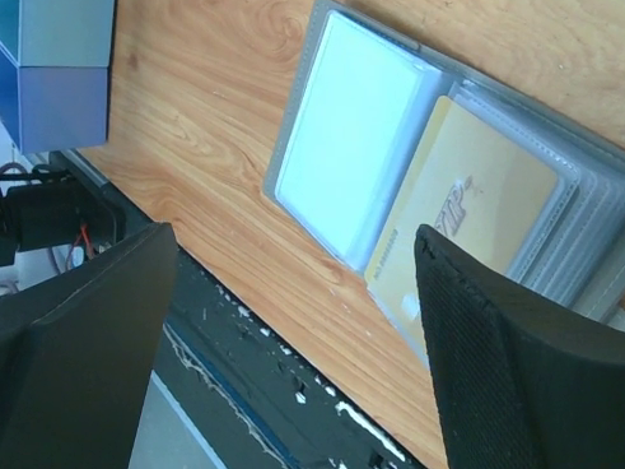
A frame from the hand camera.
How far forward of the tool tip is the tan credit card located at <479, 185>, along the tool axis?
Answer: 29 mm.
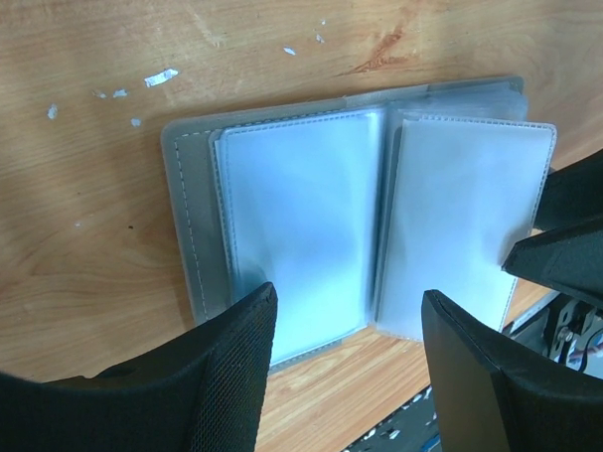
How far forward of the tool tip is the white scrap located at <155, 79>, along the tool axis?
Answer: 20 mm.
